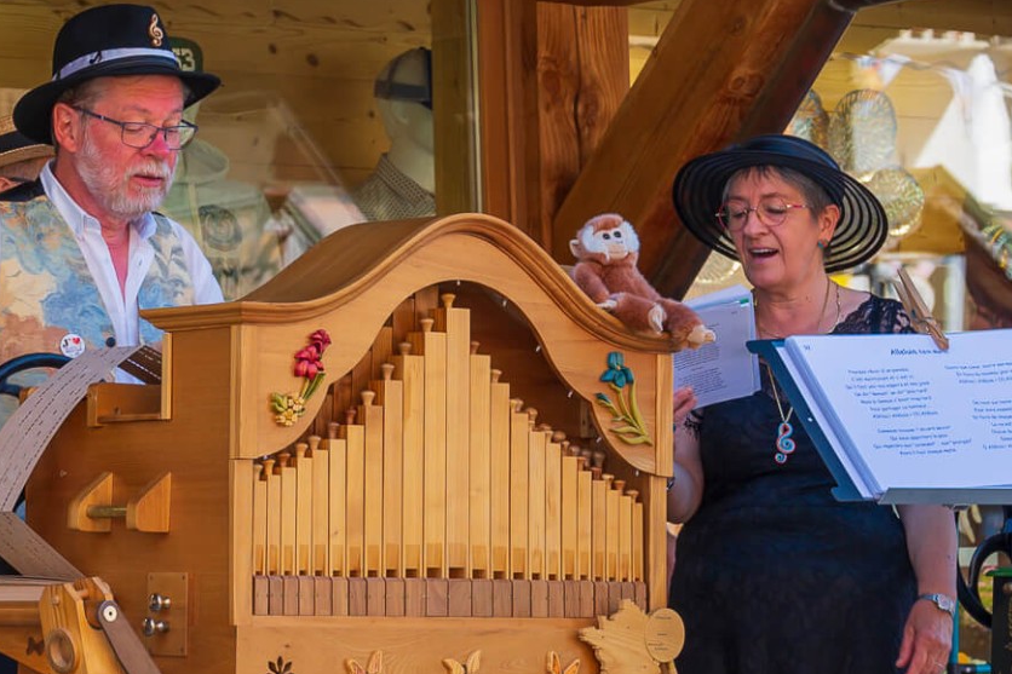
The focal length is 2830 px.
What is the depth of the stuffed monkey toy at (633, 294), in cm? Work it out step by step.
Edge pixels: (588, 220), (683, 349)
True size: about 24.4 cm
Size in pixels = sqrt((683 - 588)^2 + (349 - 220)^2) = 160 px
Depth = focal length * true size / size in pixels = 2830 * 24.4 / 160 = 431.6 cm
